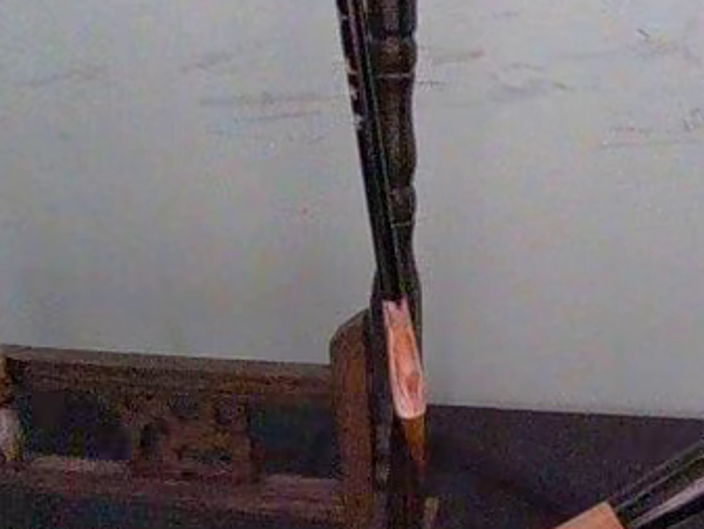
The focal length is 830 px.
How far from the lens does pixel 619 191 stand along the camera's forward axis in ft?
1.245

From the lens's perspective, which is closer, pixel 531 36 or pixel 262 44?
pixel 531 36

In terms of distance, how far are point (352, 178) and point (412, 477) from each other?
7.48 inches

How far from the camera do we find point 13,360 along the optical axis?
289 millimetres

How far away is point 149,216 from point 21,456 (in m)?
0.172

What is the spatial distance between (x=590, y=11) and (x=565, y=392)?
0.618 ft

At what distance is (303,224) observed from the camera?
1.401ft

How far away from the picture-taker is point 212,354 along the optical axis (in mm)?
470

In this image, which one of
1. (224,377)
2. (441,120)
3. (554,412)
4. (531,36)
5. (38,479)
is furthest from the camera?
(554,412)

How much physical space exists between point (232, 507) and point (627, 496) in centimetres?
15.7

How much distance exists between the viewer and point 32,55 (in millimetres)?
429

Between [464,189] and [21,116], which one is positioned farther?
[21,116]

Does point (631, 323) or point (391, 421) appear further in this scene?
point (631, 323)

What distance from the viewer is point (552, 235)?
0.395 metres

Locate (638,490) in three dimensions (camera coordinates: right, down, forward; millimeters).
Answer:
(67, 53, 182)

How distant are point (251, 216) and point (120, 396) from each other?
163 mm

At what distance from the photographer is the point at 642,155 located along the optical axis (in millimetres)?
371

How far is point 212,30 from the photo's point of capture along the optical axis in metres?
0.401

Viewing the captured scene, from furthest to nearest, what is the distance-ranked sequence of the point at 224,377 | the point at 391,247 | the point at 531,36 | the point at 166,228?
1. the point at 166,228
2. the point at 531,36
3. the point at 224,377
4. the point at 391,247

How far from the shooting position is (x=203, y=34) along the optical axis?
0.403m

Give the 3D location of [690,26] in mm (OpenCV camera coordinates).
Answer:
(144, -101, 346)

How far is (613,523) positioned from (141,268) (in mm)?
334

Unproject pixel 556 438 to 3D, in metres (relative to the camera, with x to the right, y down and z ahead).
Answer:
(0.102, 0.087, 0.398)
